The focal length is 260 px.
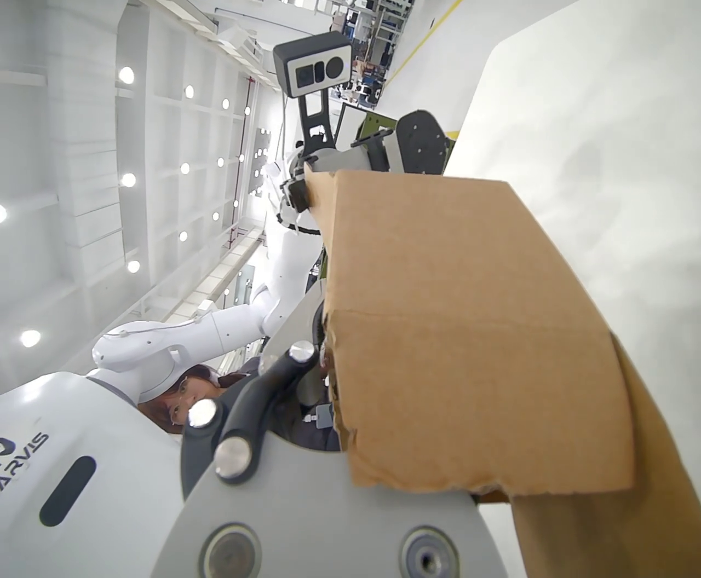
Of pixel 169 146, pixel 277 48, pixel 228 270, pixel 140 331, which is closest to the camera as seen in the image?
pixel 277 48

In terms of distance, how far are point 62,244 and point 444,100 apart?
4867mm

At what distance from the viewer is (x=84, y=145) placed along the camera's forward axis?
3.25 meters

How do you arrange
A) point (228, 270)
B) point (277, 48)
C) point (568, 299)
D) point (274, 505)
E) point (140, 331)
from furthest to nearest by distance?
point (228, 270), point (140, 331), point (277, 48), point (568, 299), point (274, 505)

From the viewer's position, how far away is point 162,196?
15.186 feet

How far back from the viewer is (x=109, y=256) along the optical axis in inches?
155.29

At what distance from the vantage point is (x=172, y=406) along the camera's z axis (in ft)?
2.35

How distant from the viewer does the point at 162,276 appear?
5000 millimetres

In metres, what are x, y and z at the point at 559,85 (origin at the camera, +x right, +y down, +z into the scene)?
(0.266, -0.233, 0.290)

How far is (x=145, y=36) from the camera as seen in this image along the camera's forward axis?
346.8 centimetres

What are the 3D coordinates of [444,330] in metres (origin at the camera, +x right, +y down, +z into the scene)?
(0.026, 0.013, 0.065)

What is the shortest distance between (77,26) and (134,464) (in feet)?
16.23

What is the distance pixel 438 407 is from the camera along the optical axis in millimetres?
57

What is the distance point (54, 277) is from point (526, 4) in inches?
215.13

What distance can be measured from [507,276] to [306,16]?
687.5 centimetres

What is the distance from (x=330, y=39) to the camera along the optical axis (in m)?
0.22

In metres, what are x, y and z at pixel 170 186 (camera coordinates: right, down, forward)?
(-3.153, -1.659, 4.736)

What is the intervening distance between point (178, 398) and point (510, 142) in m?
0.97

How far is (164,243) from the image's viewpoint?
491.2cm

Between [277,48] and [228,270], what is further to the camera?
[228,270]

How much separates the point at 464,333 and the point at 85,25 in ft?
16.93

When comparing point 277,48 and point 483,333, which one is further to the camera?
point 277,48

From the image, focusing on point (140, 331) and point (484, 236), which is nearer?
point (484, 236)
